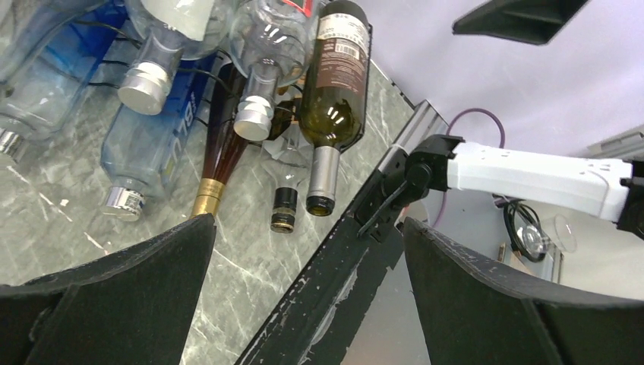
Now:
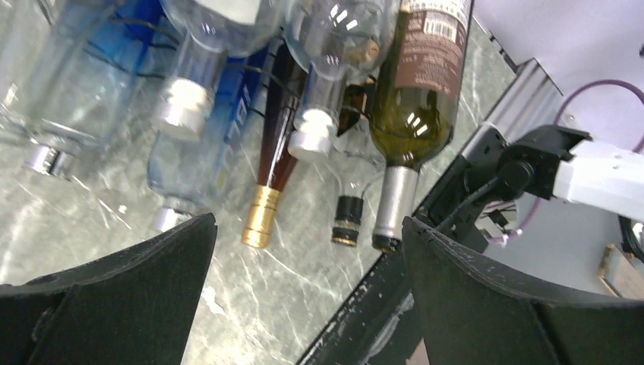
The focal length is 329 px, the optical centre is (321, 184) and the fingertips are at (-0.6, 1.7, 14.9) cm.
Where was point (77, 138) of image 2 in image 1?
[31, 124]
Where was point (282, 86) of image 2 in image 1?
[226, 88]
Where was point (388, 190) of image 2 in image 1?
[317, 164]
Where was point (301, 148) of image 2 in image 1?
[247, 122]
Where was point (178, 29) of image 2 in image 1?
[141, 31]
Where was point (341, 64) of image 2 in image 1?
[275, 65]
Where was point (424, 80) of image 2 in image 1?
[338, 82]
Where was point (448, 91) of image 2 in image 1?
[356, 91]
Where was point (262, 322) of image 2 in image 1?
[206, 313]
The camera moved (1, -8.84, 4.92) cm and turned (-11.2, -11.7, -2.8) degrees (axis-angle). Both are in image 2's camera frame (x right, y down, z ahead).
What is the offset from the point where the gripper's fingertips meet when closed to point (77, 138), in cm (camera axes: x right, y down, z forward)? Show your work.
Same point in image 1: (31, 124)
Lens distortion: small
Corrected for the turn = (31, 124) rotated by (11.2, 11.7, 2.8) degrees = (126, 56)
Shift in y = 56 - 138 = -82 px
Pixels from centre = 56 - 184 = -128 px
Depth = (focal length × move down - pixels from centre × move ahead) / shift = (329 × (-8.84) - (-128) × 4.92) / (-82) = (-2908.36 - (-629.76)) / (-82) = -2278.6 / (-82) = 27.8 cm
Right of the camera ≈ -20.9 cm
Down from the camera ≈ -3.9 cm
From the fingertips = (right, down, depth) - fingertips = (-20.9, -3.9, 27.8) - (-0.6, 1.7, 14.9) = (-20.3, -5.6, 12.9) cm
Between the fingers? no
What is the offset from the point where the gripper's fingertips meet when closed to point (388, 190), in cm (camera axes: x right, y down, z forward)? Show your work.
Same point in image 1: (317, 164)
Lens distortion: small
Corrected for the turn = (317, 164) rotated by (11.2, 11.7, 2.8) degrees = (389, 98)
Shift in y = 98 - 190 = -92 px
Pixels from centre = 98 - 184 = -86 px
Depth = (focal length × move down - pixels from centre × move ahead) / shift = (329 × (-8.84) - (-86) × 4.92) / (-92) = (-2908.36 - (-423.12)) / (-92) = -2485.24 / (-92) = 27.0 cm
Right of the camera = (x - centre x) × depth / focal length = (388 - 321) × 27.0 / 329 = 5.5 cm
Down from the camera = (y - centre y) × depth / focal length = (190 - 184) × 27.0 / 329 = 0.5 cm
From the fingertips = (right, down, depth) - fingertips = (5.5, 0.5, 27.0) - (-0.6, 1.7, 14.9) = (6.1, -1.2, 12.1) cm
Between the fingers? no
